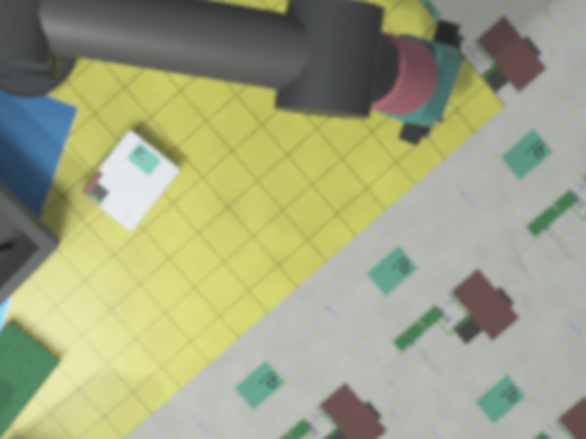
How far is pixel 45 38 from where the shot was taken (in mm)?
927

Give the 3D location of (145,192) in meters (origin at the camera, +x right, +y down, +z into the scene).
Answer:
(-0.158, -0.029, 1.239)

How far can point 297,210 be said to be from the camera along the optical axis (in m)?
1.30

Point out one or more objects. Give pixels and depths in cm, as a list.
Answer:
- sponge (5, 379): 122.5 cm

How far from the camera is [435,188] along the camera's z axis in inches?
87.22

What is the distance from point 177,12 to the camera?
953 mm

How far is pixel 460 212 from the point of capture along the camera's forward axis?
7.300 ft

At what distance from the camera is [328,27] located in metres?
0.98

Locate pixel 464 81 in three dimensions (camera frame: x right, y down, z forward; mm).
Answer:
(185, -150, 1323)

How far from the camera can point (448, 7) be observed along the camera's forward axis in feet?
7.24

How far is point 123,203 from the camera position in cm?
123.6
